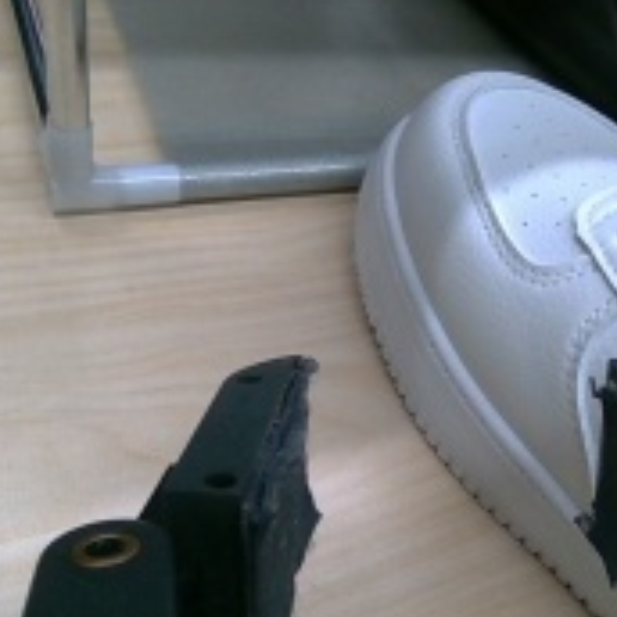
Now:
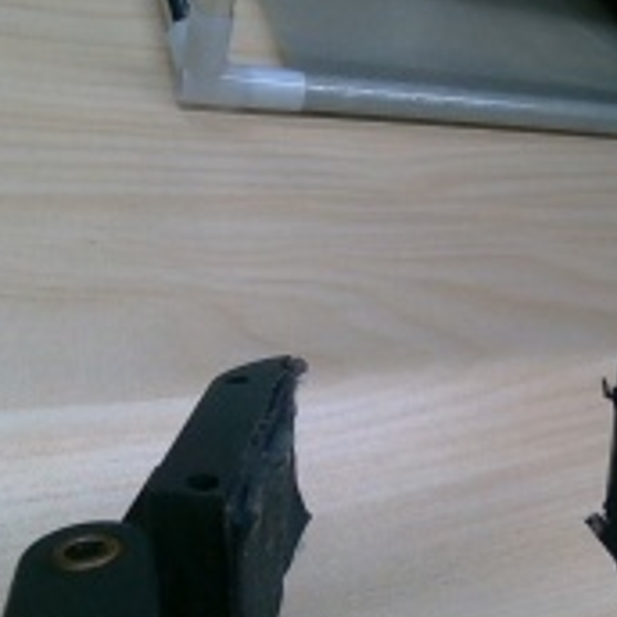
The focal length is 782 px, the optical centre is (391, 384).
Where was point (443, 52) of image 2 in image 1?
[327, 115]
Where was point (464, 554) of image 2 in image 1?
out of view
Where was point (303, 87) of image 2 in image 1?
[177, 179]
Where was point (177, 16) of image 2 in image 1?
[44, 118]
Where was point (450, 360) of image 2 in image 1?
[335, 449]
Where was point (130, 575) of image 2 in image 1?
on the gripper
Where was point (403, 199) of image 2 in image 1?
[288, 280]
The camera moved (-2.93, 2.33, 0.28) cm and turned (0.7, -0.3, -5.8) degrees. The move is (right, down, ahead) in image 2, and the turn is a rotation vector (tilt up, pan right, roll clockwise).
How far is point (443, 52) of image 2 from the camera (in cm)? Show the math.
Same point in image 1: (327, 115)
Lens distortion: small
With the camera's turn undone = (327, 115) rotated by (-0.7, 0.3, 5.8) degrees = (358, 121)
Parallax in x = 358 - 443 = -85 px
Pixels from centre = 358 - 391 = -33 px
Depth = (focal length × move right - pixels from centre × move ahead) / parallax = (782 × (-2.93) - (-33) × 0.28) / (-85) = (-2291.26 - (-9.24)) / (-85) = -2282.02 / (-85) = 26.8 cm
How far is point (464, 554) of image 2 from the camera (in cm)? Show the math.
Same point in image 1: out of view, so can't triangulate
Depth ≈ 16.4 cm
